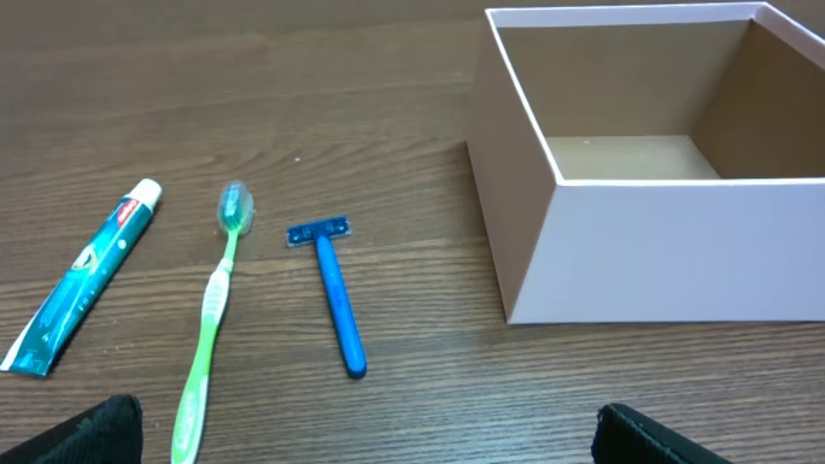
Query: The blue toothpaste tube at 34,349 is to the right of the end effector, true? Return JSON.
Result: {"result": false}
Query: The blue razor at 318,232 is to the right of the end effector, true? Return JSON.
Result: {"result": false}
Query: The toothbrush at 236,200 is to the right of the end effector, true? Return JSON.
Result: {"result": false}
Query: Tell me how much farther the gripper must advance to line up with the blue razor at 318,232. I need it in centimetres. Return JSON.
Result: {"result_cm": 21.1}
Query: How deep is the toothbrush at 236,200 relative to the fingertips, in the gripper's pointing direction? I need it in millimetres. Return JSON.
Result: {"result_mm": 221}
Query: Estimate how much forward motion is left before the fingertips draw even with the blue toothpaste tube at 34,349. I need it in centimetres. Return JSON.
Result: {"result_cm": 12.7}
